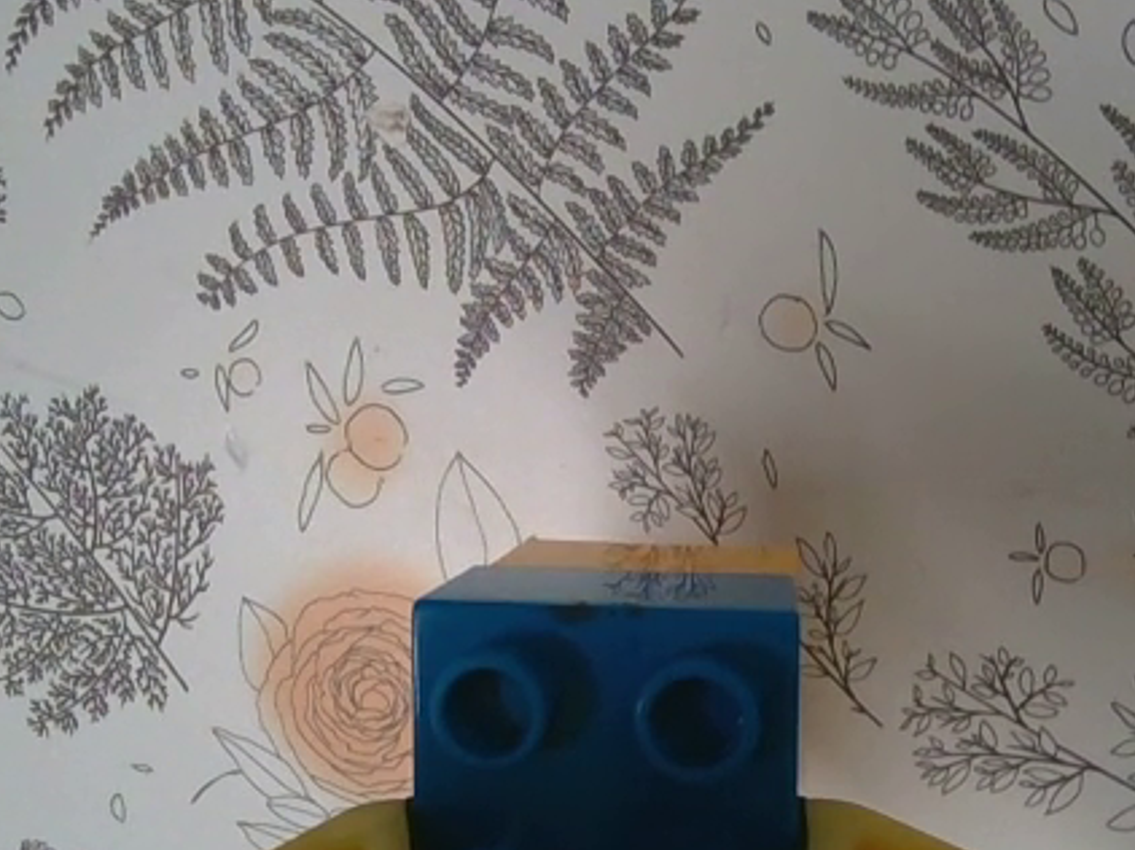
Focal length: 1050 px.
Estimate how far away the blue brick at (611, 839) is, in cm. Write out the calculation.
Actual span ≈ 3.1 cm
Edges: (415, 839), (800, 839)
Apparent span = 800 - 415 = 385 px
Depth = focal length * actual span / apparent span = 1050 * 3.1 / 385 = 8.5 cm
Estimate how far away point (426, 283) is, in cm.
16.3
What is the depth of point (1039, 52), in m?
0.141
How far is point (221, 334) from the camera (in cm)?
17.1
